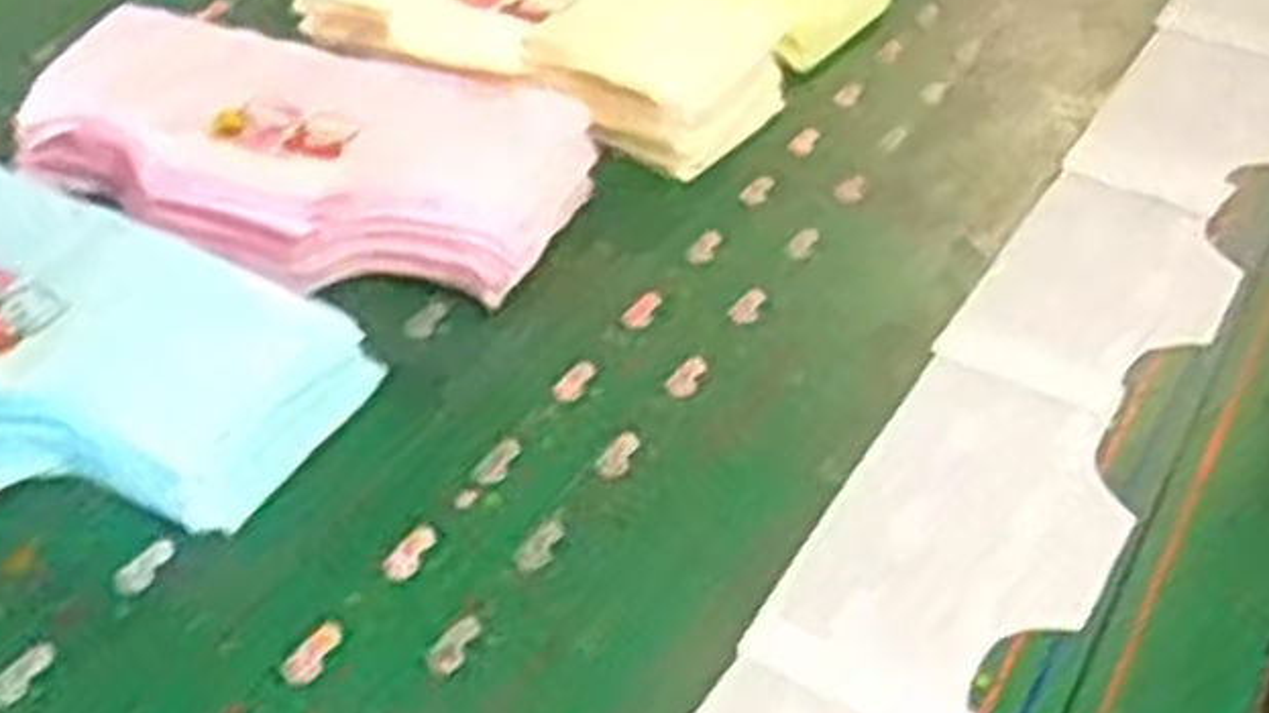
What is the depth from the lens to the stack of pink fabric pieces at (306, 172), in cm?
98.5
